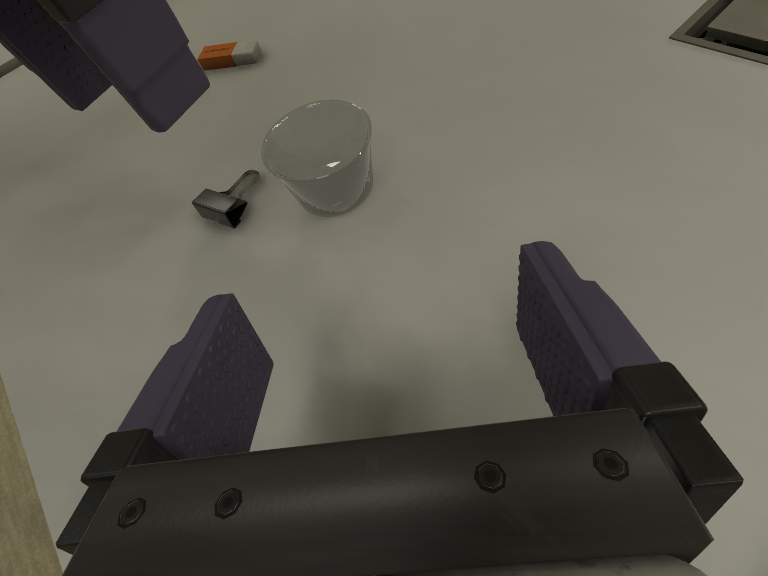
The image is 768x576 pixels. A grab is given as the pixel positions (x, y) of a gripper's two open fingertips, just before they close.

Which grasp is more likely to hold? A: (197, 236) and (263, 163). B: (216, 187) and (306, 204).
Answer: A

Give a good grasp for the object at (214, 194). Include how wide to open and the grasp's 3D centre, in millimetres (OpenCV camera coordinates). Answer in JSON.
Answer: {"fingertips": [[189, 193], [271, 216]], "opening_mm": 81, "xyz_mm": [-116, -62, 274]}

